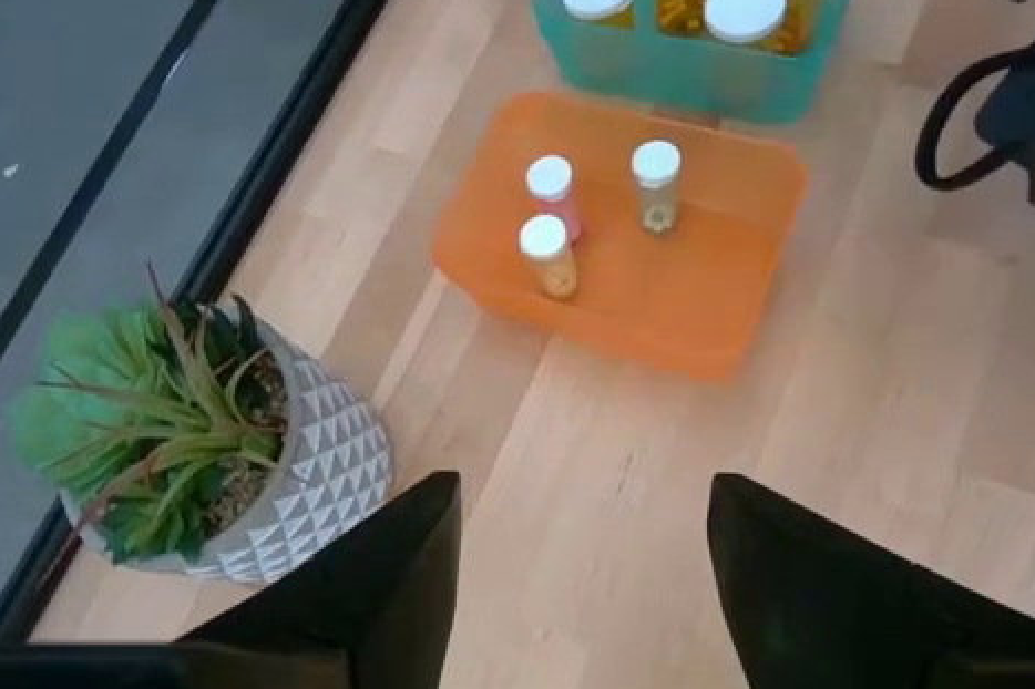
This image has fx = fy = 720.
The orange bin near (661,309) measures 13 centimeters across.
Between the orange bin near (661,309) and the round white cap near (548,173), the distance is 11 centimeters.
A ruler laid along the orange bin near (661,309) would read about 19 centimeters.
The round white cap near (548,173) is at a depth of 42 centimeters.
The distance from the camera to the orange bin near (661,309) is 44 centimeters.
